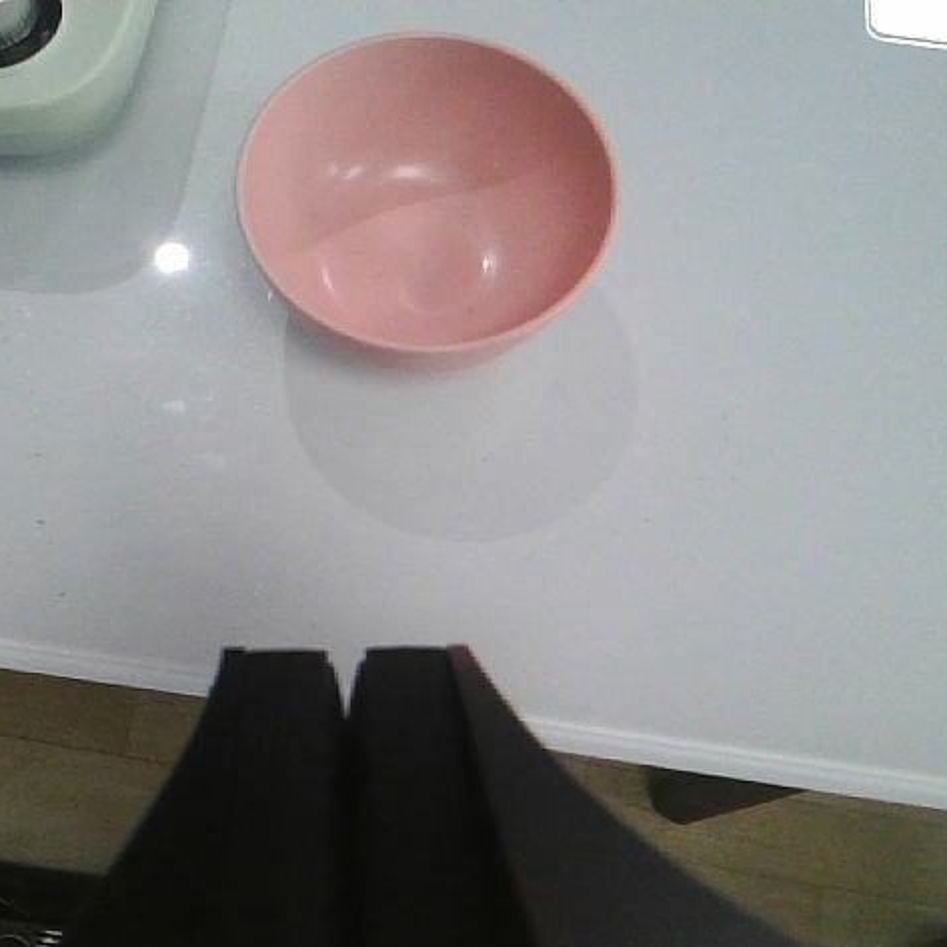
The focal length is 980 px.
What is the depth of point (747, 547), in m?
0.36
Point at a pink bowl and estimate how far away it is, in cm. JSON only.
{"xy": [425, 179], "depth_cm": 40.4}
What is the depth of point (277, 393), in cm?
38.5
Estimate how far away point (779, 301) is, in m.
0.40
